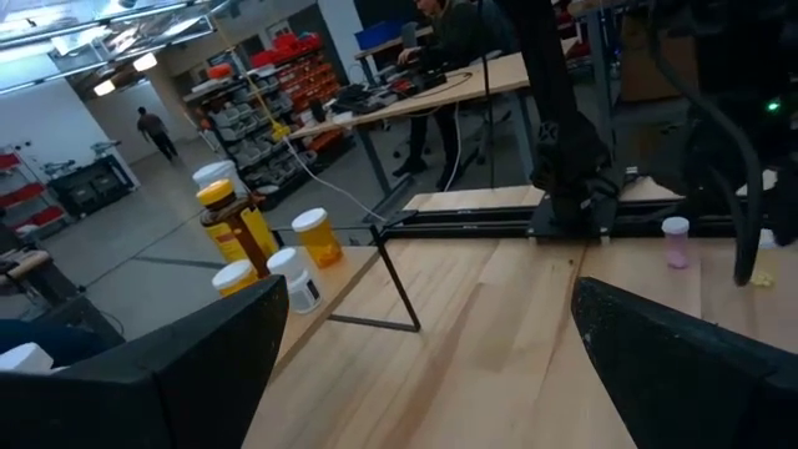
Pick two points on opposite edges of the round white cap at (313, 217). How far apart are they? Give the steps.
Physical span ≈ 4.7 cm
Opposite edges: (292, 228), (326, 211)
Apparent span = √((326 - 292)² + (228 - 211)²) = 38 px
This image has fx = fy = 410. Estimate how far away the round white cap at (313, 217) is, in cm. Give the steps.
Depth = focal length × physical span / apparent span = 410 × 4.7 / 38 = 50.7 cm
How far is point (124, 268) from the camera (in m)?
4.011
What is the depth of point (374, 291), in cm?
71.3
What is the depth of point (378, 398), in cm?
50.2
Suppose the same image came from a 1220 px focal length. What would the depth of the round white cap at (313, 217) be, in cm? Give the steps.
Depth = focal length × physical span / apparent span = 1220 × 4.7 / 38 = 150.9 cm
